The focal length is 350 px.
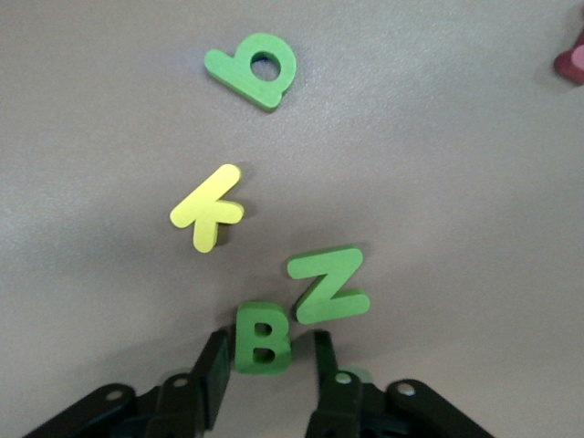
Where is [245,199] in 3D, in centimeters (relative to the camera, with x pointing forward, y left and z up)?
(14.6, 2.0, 0.9)

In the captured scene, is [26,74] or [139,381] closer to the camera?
[26,74]

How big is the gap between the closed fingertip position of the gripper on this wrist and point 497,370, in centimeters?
10.7

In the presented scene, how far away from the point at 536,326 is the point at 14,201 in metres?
0.233

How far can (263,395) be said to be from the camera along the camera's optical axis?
0.161 meters

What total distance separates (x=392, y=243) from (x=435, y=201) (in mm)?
25

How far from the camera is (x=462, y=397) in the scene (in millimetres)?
166

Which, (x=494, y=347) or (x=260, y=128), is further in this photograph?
(x=494, y=347)

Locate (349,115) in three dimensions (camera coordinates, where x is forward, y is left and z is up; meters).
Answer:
(0.143, -0.022, 0.043)

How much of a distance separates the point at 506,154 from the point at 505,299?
0.065m

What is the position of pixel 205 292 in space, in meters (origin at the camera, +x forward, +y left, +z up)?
(0.152, 0.038, -0.031)

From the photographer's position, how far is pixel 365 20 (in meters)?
0.137

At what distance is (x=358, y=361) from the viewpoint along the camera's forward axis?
16.1 centimetres

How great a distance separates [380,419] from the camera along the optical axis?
10.3 centimetres

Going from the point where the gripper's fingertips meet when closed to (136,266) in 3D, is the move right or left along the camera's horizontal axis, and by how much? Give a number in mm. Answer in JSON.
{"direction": "left", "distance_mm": 56}

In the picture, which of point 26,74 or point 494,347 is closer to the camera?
point 26,74

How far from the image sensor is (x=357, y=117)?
0.143 metres

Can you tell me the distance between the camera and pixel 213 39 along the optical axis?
0.446ft

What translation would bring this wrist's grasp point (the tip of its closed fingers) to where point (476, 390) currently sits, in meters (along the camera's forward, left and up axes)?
(0.002, -0.097, -0.021)

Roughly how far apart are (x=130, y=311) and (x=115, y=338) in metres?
0.014

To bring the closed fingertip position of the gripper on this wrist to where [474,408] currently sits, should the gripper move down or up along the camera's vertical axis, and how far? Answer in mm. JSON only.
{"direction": "down", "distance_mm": 30}

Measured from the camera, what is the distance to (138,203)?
144 millimetres

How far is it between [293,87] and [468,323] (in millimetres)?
129

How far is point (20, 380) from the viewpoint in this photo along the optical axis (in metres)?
0.154

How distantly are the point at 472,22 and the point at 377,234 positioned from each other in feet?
0.305
